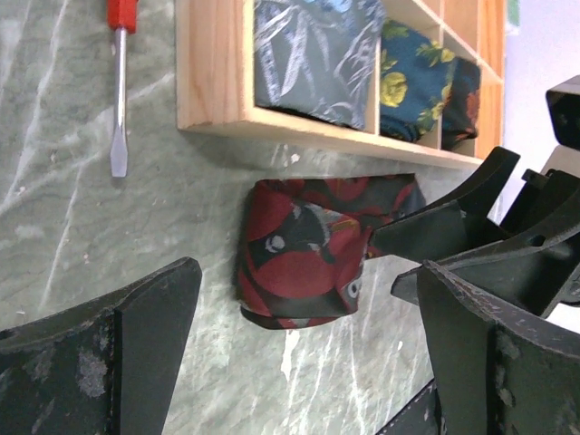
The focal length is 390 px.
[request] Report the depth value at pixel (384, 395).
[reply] Close to 14.8 inches.
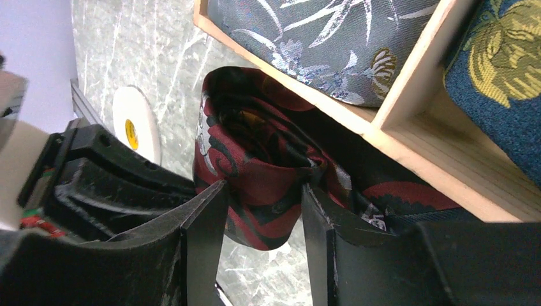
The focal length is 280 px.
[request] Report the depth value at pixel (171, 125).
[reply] Close to 11.6 inches.
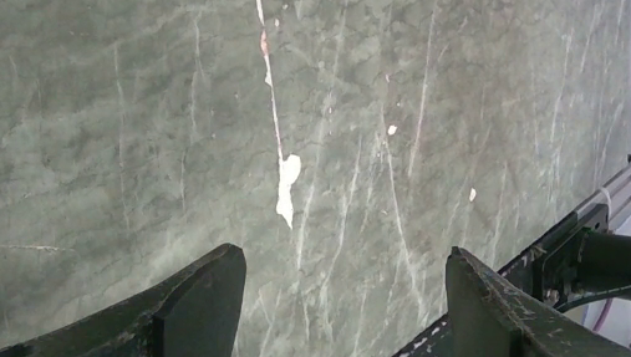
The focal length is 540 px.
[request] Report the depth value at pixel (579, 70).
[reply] Close to 20.4 inches.
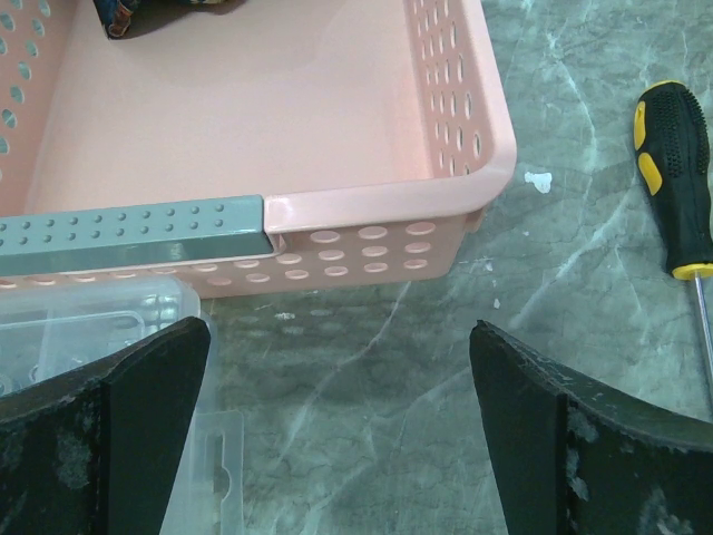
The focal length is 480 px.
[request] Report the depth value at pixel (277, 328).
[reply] Close to 7.7 inches.
